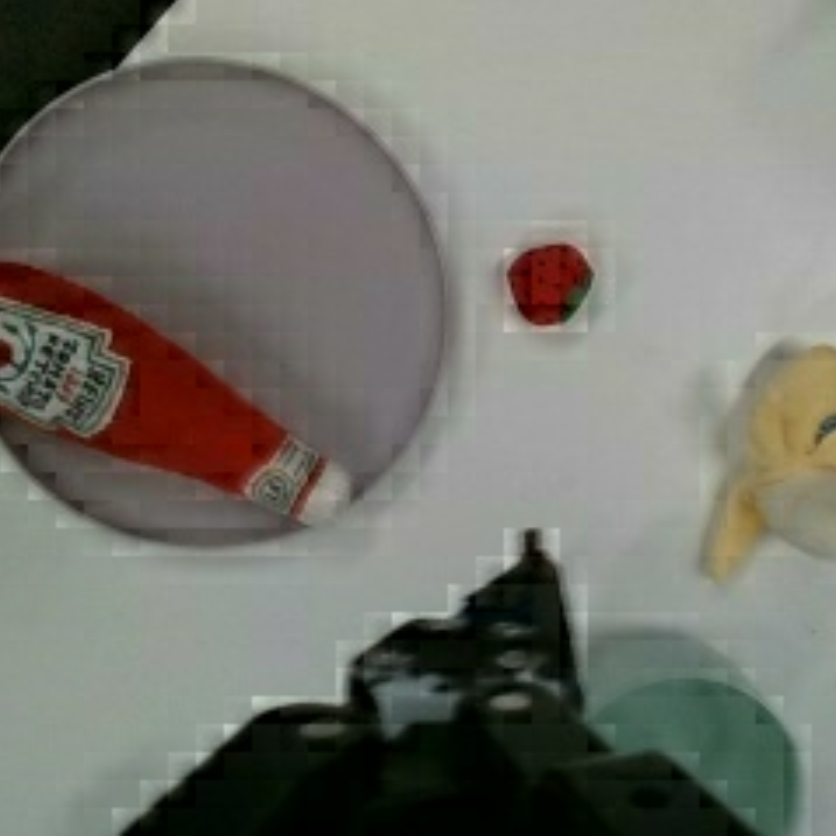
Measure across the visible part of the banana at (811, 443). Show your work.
Actual size ≈ 10.5 cm
Edges: (792, 544), (831, 348)
Size in the image = √((831 − 792)² + (544 − 348)²) = 200 px
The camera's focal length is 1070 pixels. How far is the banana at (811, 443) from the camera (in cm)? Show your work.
Depth = focal length × actual size ÷ size in the image = 1070 × 10.5 ÷ 200 = 56.2 cm
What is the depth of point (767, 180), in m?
0.581
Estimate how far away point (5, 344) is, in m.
0.501
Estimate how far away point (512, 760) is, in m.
0.097
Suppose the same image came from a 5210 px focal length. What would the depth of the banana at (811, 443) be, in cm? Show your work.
Depth = focal length × actual size ÷ size in the image = 5210 × 10.5 ÷ 200 = 273.5 cm
